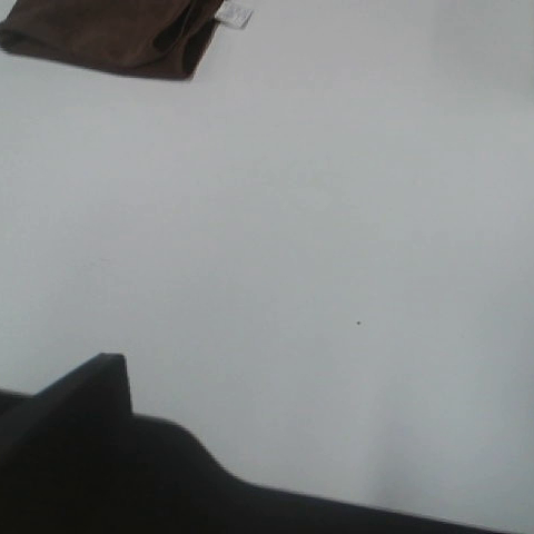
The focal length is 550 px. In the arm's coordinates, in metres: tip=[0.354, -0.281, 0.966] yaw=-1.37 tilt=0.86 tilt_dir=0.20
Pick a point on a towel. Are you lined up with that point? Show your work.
Towel: pixel (115, 32)
Where the gripper would land if lowered straight down: (323, 488)
Offset right in the picture ~ -0.175 m
Offset up in the picture ~ 0.348 m
Picture right, in the arm's axes = (cos(yaw), sin(yaw)) = (cos(-1.37), sin(-1.37)) = (0.199, -0.980)
Picture up, in the arm's axes = (-sin(yaw), cos(yaw)) = (0.980, 0.199)
Move = offset right * picture right + offset up * picture up = -0.175 * (0.199, -0.980) + 0.348 * (0.980, 0.199) = (0.306, 0.241) m
New position = tip + move = (0.354, -0.281) + (0.306, 0.241) = (0.660, -0.040) m
Length of the move = sqrt(0.306**2 + 0.241**2) = 0.390 m
Lined up (within 0.02 m)? 0.390 >= 0.02, so no
